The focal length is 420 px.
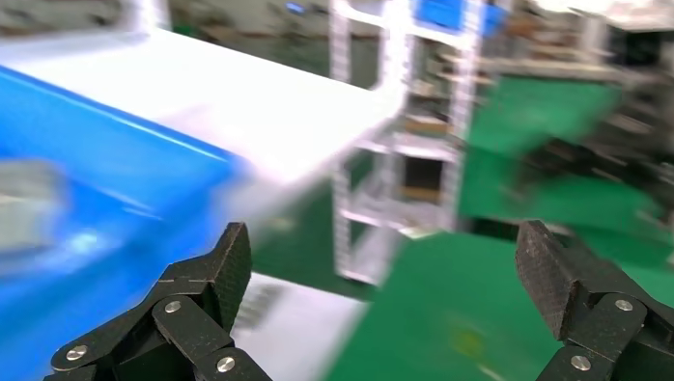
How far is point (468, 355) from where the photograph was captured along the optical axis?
0.558 metres

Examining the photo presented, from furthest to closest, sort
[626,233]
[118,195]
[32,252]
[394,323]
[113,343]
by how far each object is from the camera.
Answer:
[626,233] > [394,323] > [118,195] > [32,252] > [113,343]

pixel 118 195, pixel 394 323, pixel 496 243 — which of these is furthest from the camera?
pixel 496 243

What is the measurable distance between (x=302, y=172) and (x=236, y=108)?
19.1cm

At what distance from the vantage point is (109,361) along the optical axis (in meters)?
0.092

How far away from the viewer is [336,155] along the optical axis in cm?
47.5

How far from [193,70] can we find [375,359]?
503mm

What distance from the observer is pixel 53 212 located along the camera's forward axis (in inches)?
12.93

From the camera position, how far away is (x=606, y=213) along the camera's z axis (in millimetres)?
1351

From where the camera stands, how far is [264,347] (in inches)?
26.76

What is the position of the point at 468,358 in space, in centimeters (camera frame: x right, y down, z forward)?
(17.9, 22.8, 55.3)

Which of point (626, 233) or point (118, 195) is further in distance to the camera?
point (626, 233)

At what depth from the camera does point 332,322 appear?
740 mm

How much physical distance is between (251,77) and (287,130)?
181mm

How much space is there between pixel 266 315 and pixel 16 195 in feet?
1.586

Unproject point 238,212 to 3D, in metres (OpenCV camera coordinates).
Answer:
(-0.085, 0.020, 0.368)

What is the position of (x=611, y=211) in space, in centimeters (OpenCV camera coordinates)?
(90.7, 7.0, 134.3)

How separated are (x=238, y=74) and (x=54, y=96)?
32.8 cm

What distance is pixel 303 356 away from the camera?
2.185ft

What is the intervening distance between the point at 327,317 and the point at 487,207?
3.215ft

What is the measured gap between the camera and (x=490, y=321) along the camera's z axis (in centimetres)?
61.7

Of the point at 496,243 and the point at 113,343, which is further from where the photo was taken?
the point at 496,243

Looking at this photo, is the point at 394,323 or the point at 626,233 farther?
the point at 626,233
